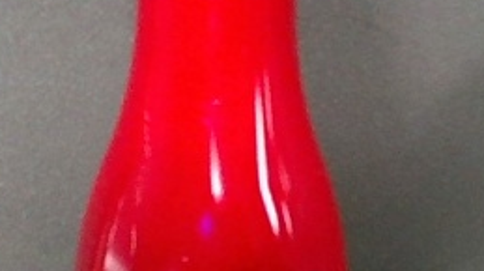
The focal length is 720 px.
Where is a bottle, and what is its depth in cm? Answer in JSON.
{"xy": [210, 264], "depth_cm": 10.4}
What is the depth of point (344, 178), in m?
0.157
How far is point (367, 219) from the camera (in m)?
0.159
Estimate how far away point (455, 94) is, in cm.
15.4
